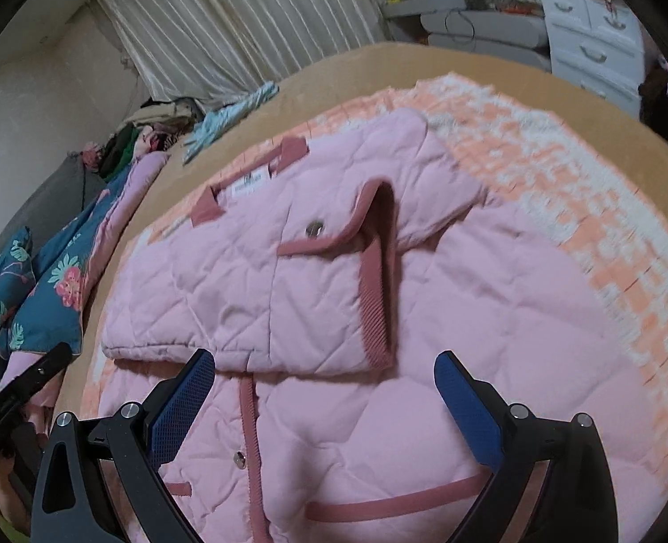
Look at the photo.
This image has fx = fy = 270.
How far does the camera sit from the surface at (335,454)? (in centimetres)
14.0 centimetres, roughly.
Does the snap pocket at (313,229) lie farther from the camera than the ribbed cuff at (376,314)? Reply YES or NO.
YES
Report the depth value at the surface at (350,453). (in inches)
5.4 inches or so.
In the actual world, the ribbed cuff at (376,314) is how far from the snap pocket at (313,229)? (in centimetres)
~7.9 centimetres
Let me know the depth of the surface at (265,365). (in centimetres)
It's roughly 18.0 centimetres from the lens.
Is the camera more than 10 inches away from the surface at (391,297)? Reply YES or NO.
NO
